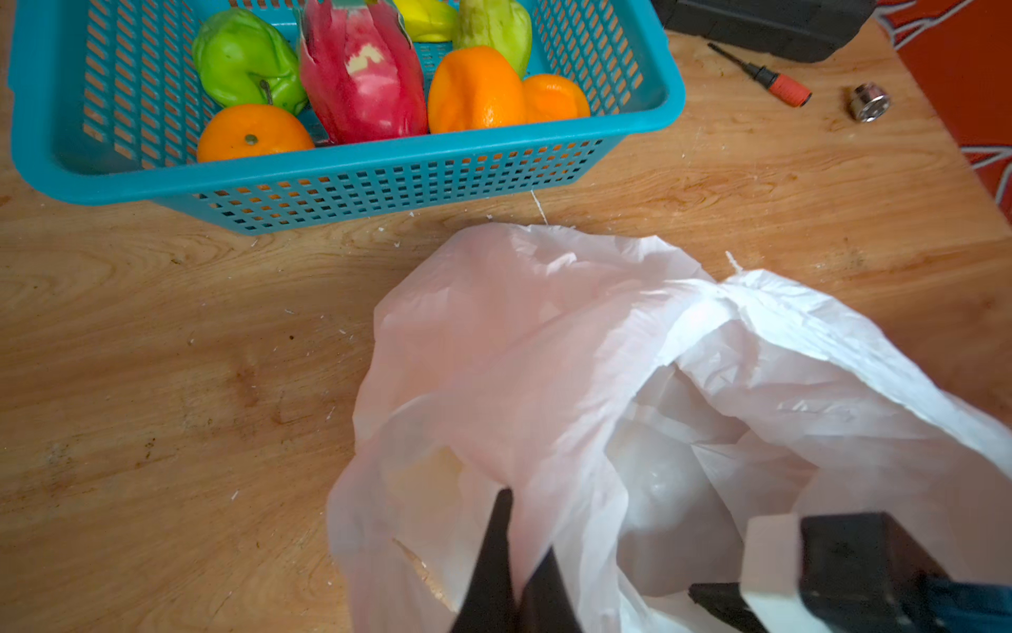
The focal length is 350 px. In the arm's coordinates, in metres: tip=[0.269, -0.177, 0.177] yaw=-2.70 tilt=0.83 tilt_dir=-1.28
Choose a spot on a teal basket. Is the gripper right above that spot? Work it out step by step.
Teal basket: at (114, 108)
Spot straight below the gripper: (471, 471)
Gap right in the picture ≈ -0.210 m
Gap up in the picture ≈ 0.181 m
Picture right, in the arm's axes = (cos(yaw), sin(yaw)) = (cos(-2.70), sin(-2.70)) = (-0.904, -0.427)
Picture up, in the arm's axes = (-sin(yaw), cos(yaw)) = (0.427, -0.904)
Move = gap right × picture right + gap up × picture up = -0.210 × (-0.904, -0.427) + 0.181 × (0.427, -0.904) = (0.267, -0.074) m
Goal = tip + move = (0.269, -0.177) + (0.267, -0.074) = (0.536, -0.251) m
Length of the move = √(0.267² + (-0.074)²) = 0.277 m
Lined up (within 0.02 m)? 0.277 ≥ 0.02, so no
